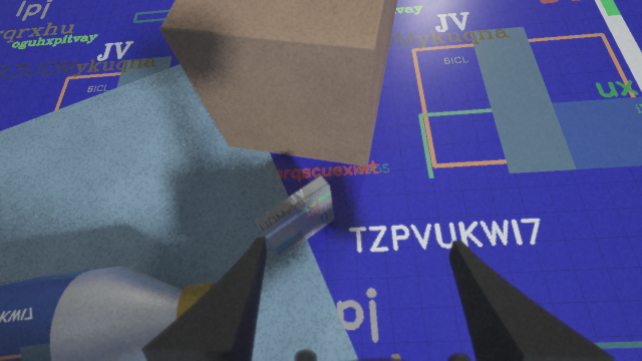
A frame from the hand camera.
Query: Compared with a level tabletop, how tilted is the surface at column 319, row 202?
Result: 90°
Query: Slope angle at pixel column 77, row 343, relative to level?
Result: 20°
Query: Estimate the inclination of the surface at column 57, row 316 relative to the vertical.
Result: 85°
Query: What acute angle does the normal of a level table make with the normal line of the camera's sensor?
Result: 27°
